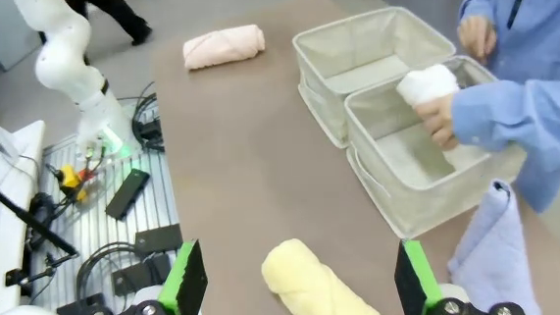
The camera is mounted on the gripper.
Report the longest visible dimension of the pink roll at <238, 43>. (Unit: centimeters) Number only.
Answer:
22.0
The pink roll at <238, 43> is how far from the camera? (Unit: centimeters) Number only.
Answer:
88.2
